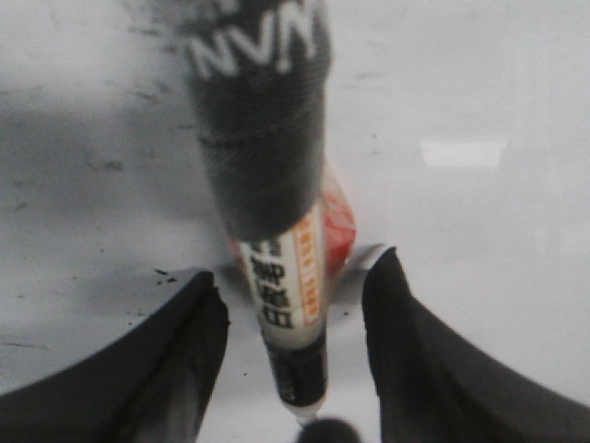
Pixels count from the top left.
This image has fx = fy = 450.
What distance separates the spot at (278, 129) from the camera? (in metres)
0.063m
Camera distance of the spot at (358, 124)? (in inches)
3.9in
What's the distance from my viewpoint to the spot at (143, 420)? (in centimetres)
6.8cm
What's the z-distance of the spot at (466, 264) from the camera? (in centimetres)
13.0cm
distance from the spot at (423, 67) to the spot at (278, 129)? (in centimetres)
4.2cm
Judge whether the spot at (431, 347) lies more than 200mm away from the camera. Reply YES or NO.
NO
